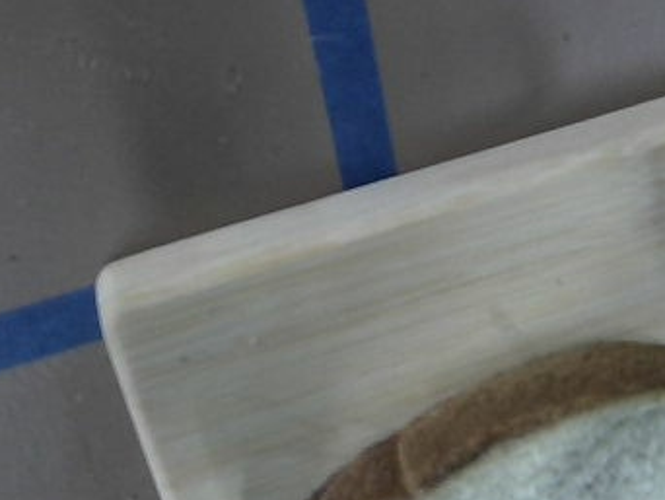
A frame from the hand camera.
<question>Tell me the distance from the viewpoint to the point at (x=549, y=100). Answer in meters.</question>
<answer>The depth is 0.156 meters.</answer>
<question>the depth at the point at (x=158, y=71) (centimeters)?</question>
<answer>It's roughly 13.7 centimeters from the lens.</answer>
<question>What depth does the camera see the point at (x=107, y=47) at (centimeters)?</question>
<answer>It's about 13.4 centimeters away.</answer>
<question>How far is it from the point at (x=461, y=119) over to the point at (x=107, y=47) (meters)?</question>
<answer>It comes to 0.059 meters.</answer>
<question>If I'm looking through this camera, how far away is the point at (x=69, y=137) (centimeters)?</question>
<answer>Maybe 13.7 centimeters.</answer>
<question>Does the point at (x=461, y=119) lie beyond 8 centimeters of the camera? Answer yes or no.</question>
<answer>yes</answer>
